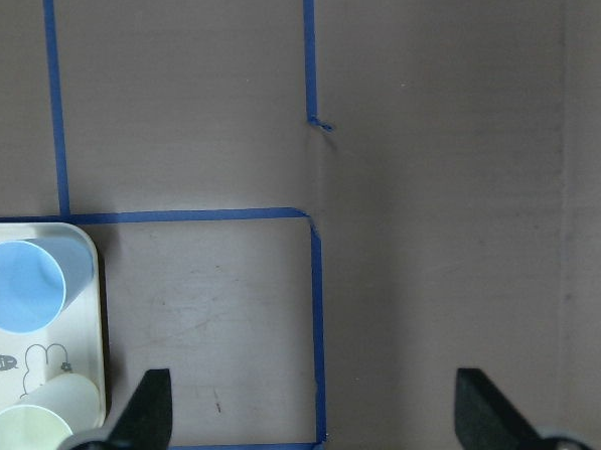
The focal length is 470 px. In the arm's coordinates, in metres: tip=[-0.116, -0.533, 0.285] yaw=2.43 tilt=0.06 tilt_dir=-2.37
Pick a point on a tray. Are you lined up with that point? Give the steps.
Tray: pixel (2, 364)
Where the gripper would land: (295, 254)
Offset right in the picture ≈ -0.296 m
Offset up in the picture ≈ -0.106 m
Picture right, in the arm's axes = (cos(yaw), sin(yaw)) = (cos(2.43), sin(2.43)) = (-0.757, 0.653)
Picture up, in the arm's axes = (-sin(yaw), cos(yaw)) = (-0.653, -0.757)
Move = offset right * picture right + offset up * picture up = -0.296 * (-0.757, 0.653) + (-0.106) * (-0.653, -0.757) = (0.293, -0.113) m
New position = tip + move = (-0.116, -0.533) + (0.293, -0.113) = (0.177, -0.646) m
Length of the move = sqrt(0.293^2 + (-0.113)^2) = 0.314 m
Lined up (within 0.02 m)? 0.314 >= 0.02, so no
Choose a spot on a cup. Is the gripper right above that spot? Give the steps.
Cup: pixel (27, 279)
Where the gripper would land: (295, 254)
Offset right in the picture ≈ -0.250 m
Offset up in the picture ≈ -0.015 m
Picture right, in the arm's axes = (cos(yaw), sin(yaw)) = (cos(2.43), sin(2.43)) = (-0.757, 0.653)
Picture up, in the arm's axes = (-sin(yaw), cos(yaw)) = (-0.653, -0.757)
Move = offset right * picture right + offset up * picture up = -0.250 * (-0.757, 0.653) + (-0.015) * (-0.653, -0.757) = (0.199, -0.152) m
New position = tip + move = (-0.116, -0.533) + (0.199, -0.152) = (0.083, -0.685) m
Length of the move = sqrt(0.199^2 + (-0.152)^2) = 0.250 m
Lined up (within 0.02 m)? 0.250 >= 0.02, so no
